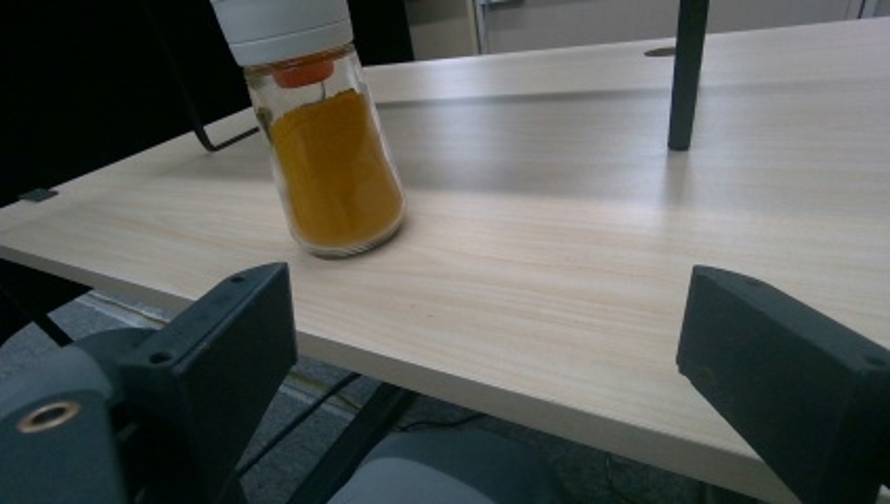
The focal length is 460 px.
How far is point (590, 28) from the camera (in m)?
1.603
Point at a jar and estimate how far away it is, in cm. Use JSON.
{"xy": [292, 47], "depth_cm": 22.2}
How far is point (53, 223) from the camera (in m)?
0.455
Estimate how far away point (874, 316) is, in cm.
17.6
